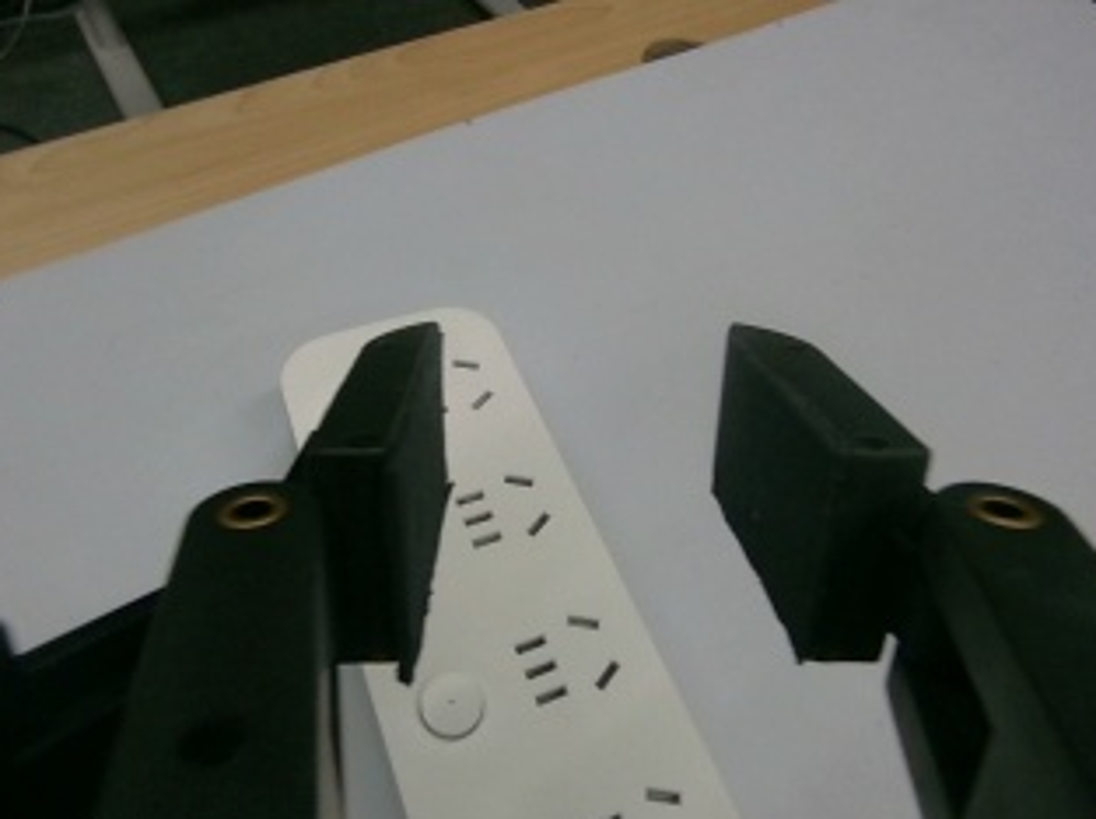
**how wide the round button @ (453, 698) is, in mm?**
13 millimetres

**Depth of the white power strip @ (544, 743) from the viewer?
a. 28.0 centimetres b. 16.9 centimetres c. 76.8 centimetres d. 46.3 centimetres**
b.

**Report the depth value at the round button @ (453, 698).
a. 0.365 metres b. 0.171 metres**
b.

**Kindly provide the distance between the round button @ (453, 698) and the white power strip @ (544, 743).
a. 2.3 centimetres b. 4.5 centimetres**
a.

